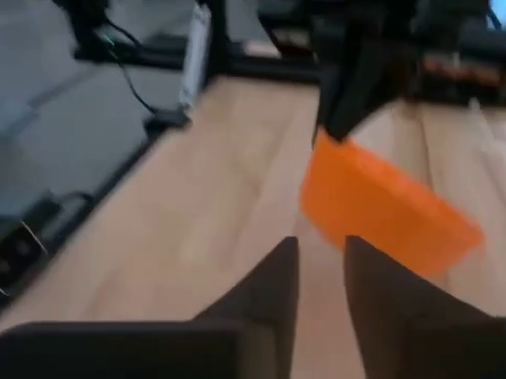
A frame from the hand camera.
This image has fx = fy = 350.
1. Left/right offset of the solid orange mini bowl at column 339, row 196 with respect to the end effector (inches)?
Best guess: 0.5 inches right.
2. how far ahead of the gripper tips is the solid orange mini bowl along its axis
[inches]
Looks like 2.7 inches.
